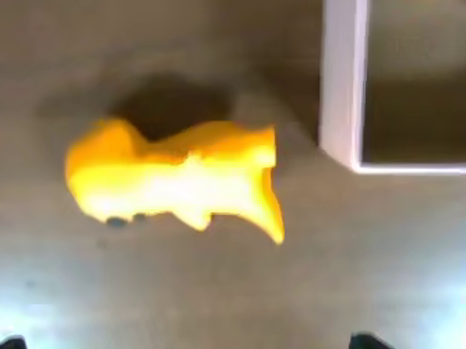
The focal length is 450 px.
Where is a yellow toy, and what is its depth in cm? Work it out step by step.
Position in the image: (194, 175)
Edge pixels: (67, 159), (271, 185)
Size in the image = √((271 - 67)² + (185 - 159)²) = 206 px
Physical size ≈ 13.7 cm
Distance = focal length · physical size / size in the image = 450 · 13.7 / 206 = 29.9 cm
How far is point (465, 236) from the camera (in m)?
0.336
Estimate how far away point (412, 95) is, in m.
0.316
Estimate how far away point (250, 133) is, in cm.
28.6
